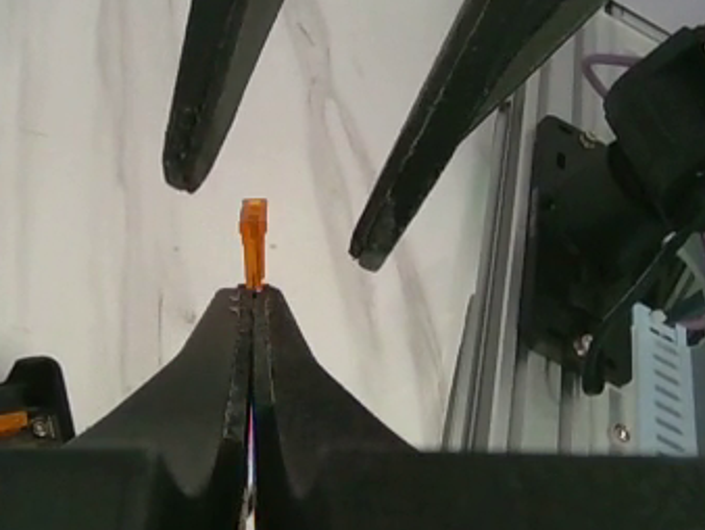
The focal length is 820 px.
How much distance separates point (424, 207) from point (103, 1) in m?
0.23

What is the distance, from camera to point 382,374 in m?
0.41

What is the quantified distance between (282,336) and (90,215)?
284 millimetres

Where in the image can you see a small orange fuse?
(253,245)

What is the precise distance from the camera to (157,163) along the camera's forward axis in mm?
411

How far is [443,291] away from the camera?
46.3 cm

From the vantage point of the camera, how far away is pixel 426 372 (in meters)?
0.43

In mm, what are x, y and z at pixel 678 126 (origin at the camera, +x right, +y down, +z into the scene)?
(165, -72, 433)

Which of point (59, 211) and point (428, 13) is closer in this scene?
point (59, 211)

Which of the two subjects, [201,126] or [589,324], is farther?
[589,324]

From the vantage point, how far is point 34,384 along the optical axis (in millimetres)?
298

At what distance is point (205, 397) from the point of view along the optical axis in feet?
0.31

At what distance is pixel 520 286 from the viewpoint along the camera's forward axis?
49.3 centimetres

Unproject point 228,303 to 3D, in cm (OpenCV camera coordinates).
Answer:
(-2.0, 0.6, 13.4)

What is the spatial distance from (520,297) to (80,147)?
261mm

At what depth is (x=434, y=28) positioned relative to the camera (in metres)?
0.60

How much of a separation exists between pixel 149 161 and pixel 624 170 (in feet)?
0.88

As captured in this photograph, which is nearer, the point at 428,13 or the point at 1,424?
the point at 1,424
